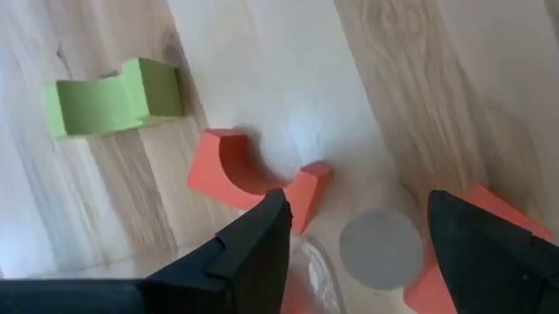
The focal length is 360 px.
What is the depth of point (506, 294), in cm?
6.8
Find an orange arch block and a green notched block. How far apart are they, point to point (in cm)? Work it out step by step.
Orange arch block: pixel (227, 176), depth ~ 15.8 cm
Green notched block: pixel (109, 104), depth ~ 18.1 cm
Gap across the image ~ 7.5 cm
Depth gap = 18.1 - 15.8 = 2.3 cm
Straight-line distance = sqrt(gap across the image**2 + depth gap**2) = sqrt(7.5**2 + 2.3**2) = 7.8 cm
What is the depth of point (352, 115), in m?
0.173
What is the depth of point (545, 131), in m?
0.160
